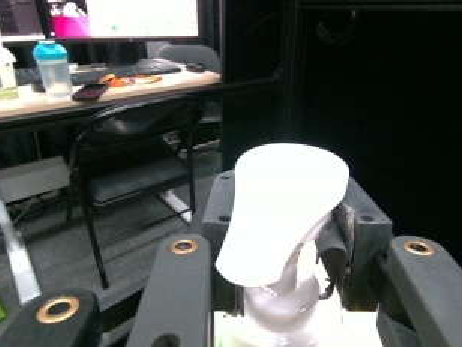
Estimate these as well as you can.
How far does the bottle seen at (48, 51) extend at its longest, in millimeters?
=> 158 mm
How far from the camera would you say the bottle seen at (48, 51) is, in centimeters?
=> 94.6 cm
